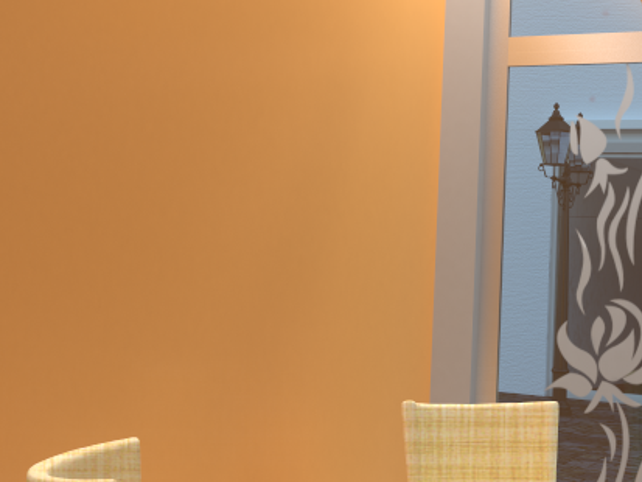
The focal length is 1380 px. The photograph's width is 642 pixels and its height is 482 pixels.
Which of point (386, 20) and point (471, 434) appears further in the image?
point (386, 20)

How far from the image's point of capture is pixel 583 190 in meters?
6.60

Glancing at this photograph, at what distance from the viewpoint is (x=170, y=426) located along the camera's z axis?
4715mm

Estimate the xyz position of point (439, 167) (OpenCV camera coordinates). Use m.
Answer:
(0.57, -0.36, 6.82)

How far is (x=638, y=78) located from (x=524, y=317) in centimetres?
123

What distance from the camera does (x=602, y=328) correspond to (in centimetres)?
654

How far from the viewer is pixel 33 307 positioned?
402 cm

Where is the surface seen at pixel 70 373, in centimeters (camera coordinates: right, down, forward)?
(-76, 41, 419)

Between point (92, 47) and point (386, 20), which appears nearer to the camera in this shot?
point (92, 47)

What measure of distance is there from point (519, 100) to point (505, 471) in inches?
80.9

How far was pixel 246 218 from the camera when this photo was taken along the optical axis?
5137mm

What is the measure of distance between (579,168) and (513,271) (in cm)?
58

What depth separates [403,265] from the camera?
6465mm

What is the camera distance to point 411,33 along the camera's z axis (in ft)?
21.2

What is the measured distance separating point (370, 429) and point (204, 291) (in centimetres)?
159

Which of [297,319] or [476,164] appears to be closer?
[297,319]

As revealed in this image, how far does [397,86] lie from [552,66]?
32.9 inches

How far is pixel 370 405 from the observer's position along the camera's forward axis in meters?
6.18

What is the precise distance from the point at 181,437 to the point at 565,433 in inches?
95.5

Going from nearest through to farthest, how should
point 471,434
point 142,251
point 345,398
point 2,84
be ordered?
point 2,84 → point 142,251 → point 471,434 → point 345,398

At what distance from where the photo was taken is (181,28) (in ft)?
15.4

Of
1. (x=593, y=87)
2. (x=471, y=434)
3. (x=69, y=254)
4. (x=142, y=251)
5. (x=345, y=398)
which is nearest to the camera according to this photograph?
(x=69, y=254)

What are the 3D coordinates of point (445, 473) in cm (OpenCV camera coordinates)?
(46, 87, 533)
